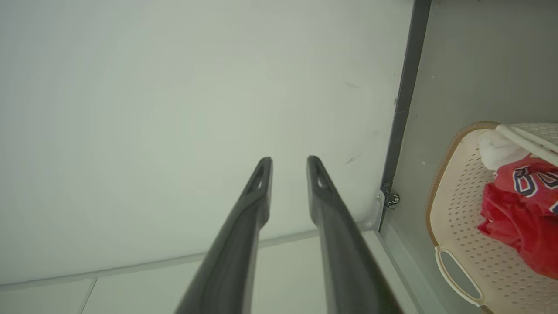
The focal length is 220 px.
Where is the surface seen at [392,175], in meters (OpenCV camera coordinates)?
(0.413, 0.069, 0.782)

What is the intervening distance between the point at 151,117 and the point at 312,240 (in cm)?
71.5

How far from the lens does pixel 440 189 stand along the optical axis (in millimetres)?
402

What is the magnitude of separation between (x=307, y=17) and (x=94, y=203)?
792mm

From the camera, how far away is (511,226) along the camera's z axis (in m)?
0.32

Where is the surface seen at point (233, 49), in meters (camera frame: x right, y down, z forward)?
(-0.101, -0.235, 0.469)

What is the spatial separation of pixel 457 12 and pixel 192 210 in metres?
0.89

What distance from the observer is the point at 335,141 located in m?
0.67

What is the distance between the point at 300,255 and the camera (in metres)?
0.83

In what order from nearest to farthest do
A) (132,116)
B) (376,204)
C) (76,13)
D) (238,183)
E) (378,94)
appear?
1. (76,13)
2. (132,116)
3. (378,94)
4. (238,183)
5. (376,204)

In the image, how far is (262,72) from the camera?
51.0 centimetres

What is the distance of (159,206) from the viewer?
701 millimetres

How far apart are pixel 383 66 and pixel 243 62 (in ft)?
1.17

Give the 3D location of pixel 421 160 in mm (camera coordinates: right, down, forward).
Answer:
(421, 13, 628)

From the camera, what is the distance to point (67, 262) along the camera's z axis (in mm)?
787

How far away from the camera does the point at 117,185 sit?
0.62 m

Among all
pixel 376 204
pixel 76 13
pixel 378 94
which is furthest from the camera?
pixel 376 204

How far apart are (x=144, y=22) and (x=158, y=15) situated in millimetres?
32

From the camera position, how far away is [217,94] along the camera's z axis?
522mm

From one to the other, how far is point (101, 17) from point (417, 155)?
32.87 inches

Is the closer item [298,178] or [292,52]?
[292,52]

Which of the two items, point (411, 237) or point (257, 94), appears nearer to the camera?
point (257, 94)

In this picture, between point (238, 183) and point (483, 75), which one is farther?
point (238, 183)
